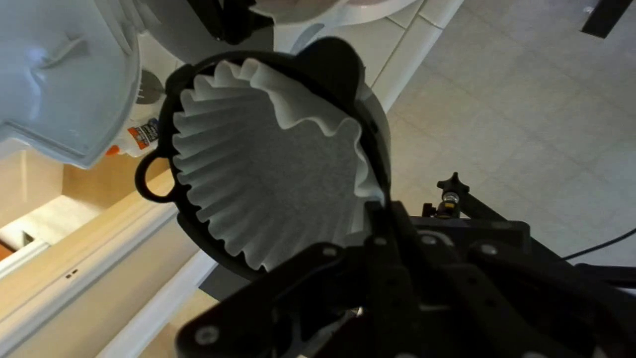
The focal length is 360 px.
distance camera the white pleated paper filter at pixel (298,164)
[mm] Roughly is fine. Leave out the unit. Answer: 238
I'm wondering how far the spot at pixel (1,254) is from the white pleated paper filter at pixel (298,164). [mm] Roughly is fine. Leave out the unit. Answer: 3618
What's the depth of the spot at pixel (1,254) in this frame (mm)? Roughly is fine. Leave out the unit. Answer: 2832
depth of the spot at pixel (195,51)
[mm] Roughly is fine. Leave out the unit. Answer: 325
